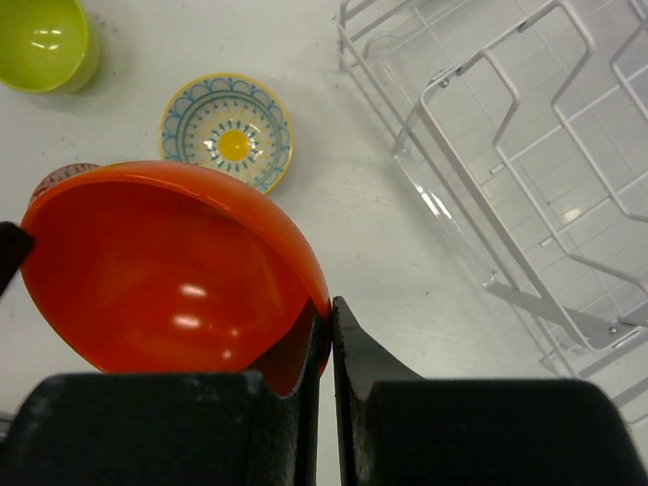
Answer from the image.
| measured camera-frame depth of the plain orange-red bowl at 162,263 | 18cm |
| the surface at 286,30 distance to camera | 43cm |
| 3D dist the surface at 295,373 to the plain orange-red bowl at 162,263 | 12cm |
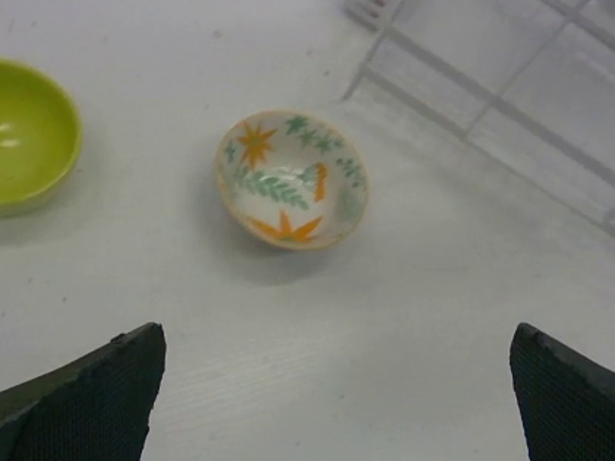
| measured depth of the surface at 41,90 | 42cm |
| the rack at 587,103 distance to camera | 67cm |
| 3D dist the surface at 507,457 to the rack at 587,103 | 44cm |
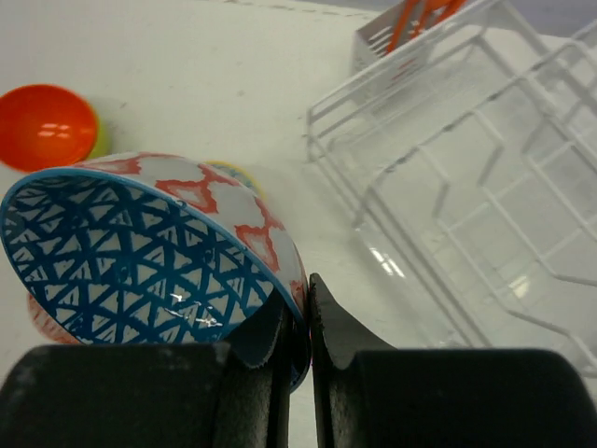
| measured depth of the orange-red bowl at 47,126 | 45cm |
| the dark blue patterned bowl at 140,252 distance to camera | 16cm |
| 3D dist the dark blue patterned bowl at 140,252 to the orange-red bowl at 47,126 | 40cm |
